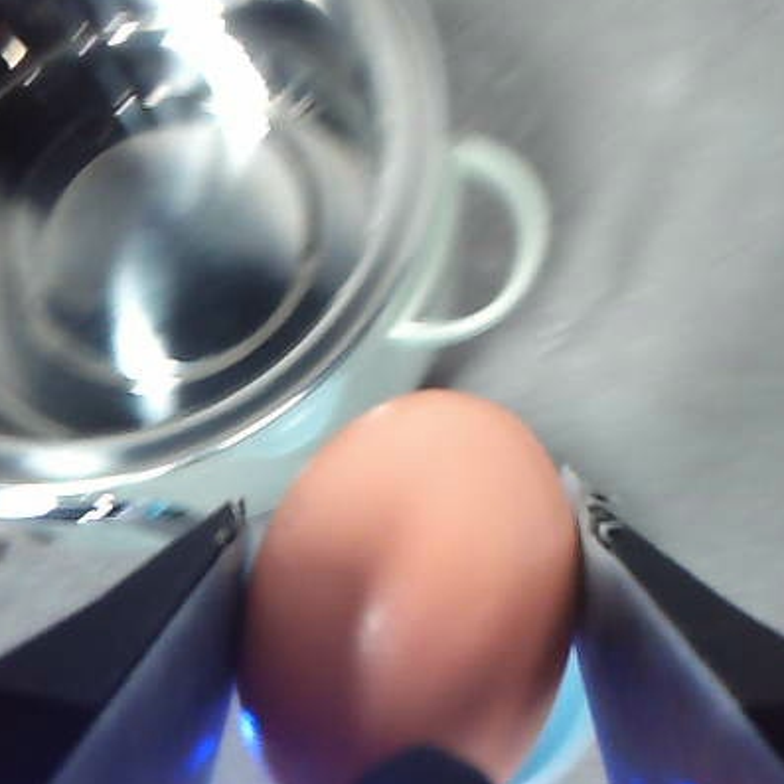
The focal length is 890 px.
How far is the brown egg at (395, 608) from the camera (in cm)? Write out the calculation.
Physical size ≈ 4.2 cm
Opposite edges: (251, 588), (570, 633)
Apparent size = √((570 − 251)² + (633 − 588)²) = 322 px
Distance = focal length × physical size ÷ apparent size = 890 × 4.2 ÷ 322 = 11.6 cm
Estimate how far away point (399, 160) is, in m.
0.286
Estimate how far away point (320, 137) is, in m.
0.378
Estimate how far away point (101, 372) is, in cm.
38.2
